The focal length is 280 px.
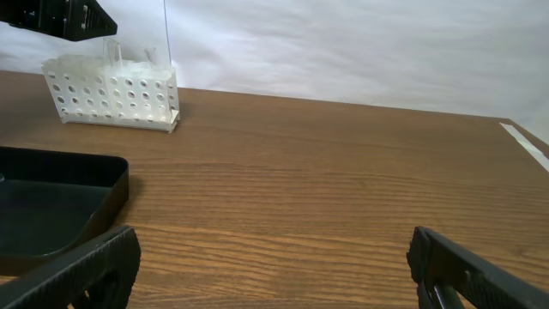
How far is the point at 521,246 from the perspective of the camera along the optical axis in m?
0.33

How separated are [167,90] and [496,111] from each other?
2.335 feet

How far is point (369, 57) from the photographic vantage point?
0.58m

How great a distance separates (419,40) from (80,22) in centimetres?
57.5

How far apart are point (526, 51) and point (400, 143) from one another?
13.62 inches

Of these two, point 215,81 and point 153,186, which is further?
point 215,81

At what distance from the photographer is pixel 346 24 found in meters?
0.54

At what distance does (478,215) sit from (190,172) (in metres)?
0.39

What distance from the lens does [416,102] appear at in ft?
2.08

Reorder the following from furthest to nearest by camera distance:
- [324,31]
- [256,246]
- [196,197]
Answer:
[324,31]
[196,197]
[256,246]

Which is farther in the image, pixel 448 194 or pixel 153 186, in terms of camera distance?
pixel 448 194

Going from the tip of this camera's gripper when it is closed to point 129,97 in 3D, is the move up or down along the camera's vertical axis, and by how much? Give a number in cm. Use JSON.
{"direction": "up", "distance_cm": 12.2}

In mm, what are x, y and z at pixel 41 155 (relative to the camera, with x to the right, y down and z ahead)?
(-266, -1, 320)

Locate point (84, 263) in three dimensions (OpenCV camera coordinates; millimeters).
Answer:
(-50, 28, 75)

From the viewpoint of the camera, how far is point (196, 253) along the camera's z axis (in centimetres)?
28.0

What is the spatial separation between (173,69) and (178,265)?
1.003 ft

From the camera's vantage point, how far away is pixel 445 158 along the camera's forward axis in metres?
0.48

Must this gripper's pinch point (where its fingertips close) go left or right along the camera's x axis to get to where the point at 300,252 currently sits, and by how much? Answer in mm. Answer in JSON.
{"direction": "right", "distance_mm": 29}

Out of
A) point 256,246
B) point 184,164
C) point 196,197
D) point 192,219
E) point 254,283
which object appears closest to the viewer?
point 254,283

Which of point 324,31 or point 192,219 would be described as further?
point 324,31

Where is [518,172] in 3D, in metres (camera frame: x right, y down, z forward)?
(0.415, 0.025, 0.472)

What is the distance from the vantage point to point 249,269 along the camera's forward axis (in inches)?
10.71

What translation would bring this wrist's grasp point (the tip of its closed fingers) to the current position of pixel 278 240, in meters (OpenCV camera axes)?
(0.005, 0.060, 0.205)

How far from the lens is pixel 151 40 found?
1.823 feet

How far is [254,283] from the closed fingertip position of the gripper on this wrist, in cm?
18.4

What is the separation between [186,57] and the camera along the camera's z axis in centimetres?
57.6

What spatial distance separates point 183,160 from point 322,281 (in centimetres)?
25.0
